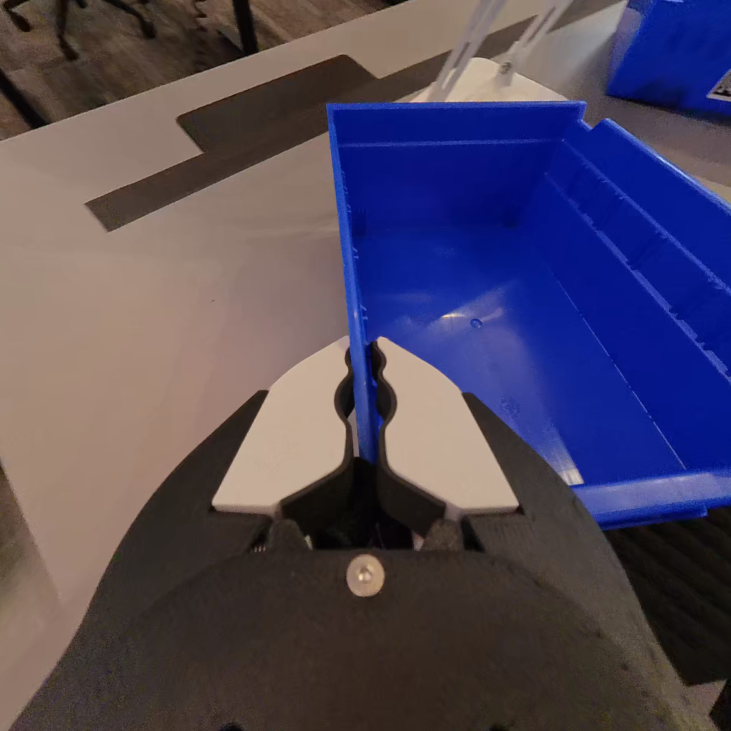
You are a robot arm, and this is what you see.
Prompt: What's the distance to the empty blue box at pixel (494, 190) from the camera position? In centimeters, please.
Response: Roughly 28.8 cm.

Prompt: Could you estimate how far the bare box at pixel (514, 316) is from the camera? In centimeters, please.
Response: The bare box at pixel (514, 316) sits about 25.5 cm away.

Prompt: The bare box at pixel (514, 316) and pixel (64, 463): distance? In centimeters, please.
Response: They're about 36.1 cm apart.

